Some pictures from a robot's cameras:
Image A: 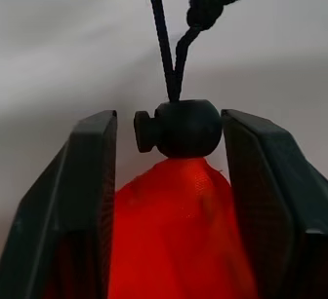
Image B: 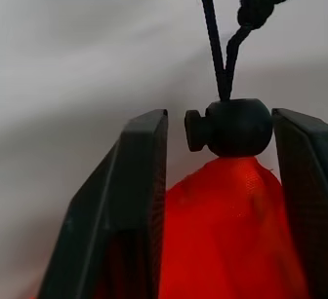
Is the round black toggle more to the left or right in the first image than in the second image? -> Left.
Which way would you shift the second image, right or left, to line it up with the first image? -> Left.
